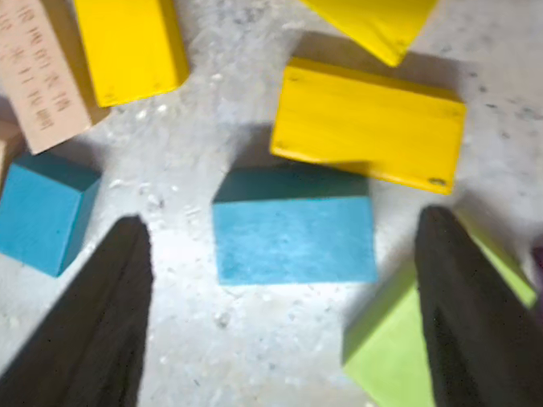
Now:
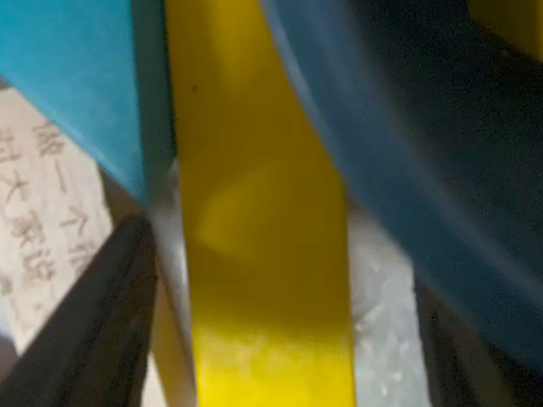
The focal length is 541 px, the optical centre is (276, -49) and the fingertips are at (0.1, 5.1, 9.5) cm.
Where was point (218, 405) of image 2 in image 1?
[104, 84]
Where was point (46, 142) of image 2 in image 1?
out of view
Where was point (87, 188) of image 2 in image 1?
out of view
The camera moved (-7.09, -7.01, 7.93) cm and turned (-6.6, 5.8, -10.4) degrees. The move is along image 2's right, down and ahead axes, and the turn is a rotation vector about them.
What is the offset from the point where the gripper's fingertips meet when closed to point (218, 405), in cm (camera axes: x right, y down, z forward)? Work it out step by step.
Same point in image 1: (104, 84)
Lens distortion: small
Corrected for the turn = (104, 84) rotated by (6.6, -5.8, 10.4) degrees = (29, -15)
Parallax in y = -15 − 405 = -420 px
Pixels from centre = -15 − (-49) = 34 px
Depth = (focal length × move down − pixels from centre × move ahead) / parallax = (541 × (-7.01) − 34 × 7.93) / (-420) = (-3792.41 − 269.62) / (-420) = -4062.03 / (-420) = 9.7 cm
Right of the camera ≈ -1.1 cm
Down from the camera ≈ 7.6 cm
From the fingertips = (right, down, depth) − fingertips = (-1.1, 7.6, 9.7) − (0.1, 5.1, 9.5) = (-1.2, 2.5, 0.2) cm
Between the fingers? no
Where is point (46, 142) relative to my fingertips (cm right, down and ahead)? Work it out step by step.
Same point in image 1: out of view, so can't triangulate
Depth ≈ 9.6 cm
Right of the camera ≈ -4.1 cm
Down from the camera ≈ 3.2 cm
From the fingertips = (right, down, depth) − fingertips = (-4.1, 3.2, 9.6) − (0.1, 5.1, 9.5) = (-4.2, -1.9, 0.1) cm
Between the fingers? maybe
